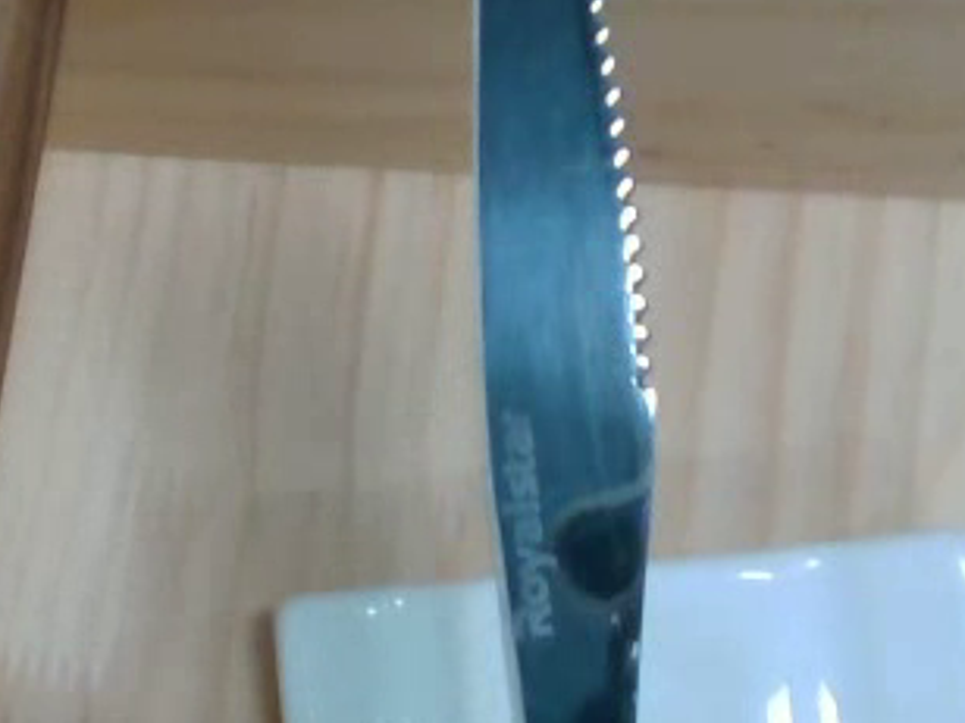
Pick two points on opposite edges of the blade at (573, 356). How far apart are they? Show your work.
Actual size: about 1.4 cm
Endpoints: (484, 362), (640, 352)
Size in the image = sqrt((640 - 484)^2 + (362 - 352)^2) = 156 px
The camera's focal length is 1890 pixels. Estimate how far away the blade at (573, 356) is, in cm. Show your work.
Distance = focal length * actual size / size in the image = 1890 * 1.4 / 156 = 17.0 cm
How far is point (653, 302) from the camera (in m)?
0.296
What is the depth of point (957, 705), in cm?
25.9
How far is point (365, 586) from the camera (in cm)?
29.2
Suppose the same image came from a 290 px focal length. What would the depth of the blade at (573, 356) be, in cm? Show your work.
Distance = focal length * actual size / size in the image = 290 * 1.4 / 156 = 2.6 cm
